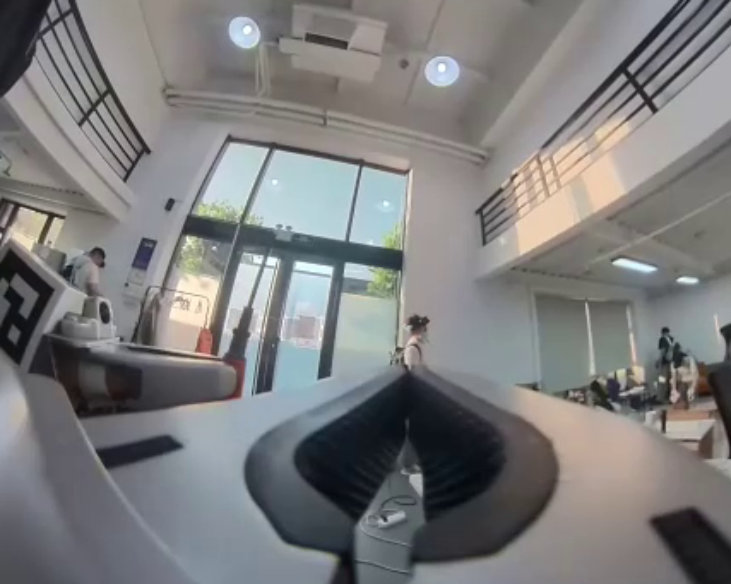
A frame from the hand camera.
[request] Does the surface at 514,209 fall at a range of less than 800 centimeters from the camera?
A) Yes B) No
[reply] A) Yes
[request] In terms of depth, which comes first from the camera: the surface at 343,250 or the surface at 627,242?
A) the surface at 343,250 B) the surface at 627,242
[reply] B) the surface at 627,242
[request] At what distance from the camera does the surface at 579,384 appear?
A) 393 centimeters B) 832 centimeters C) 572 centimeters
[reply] A) 393 centimeters
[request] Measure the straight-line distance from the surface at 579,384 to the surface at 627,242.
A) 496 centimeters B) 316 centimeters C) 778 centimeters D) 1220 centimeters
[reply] B) 316 centimeters
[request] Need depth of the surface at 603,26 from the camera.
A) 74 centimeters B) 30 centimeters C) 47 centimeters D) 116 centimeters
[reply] D) 116 centimeters
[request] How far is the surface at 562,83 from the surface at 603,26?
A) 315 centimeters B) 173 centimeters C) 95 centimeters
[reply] C) 95 centimeters
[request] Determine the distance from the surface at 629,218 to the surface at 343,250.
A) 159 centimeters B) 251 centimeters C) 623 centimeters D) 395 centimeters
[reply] D) 395 centimeters
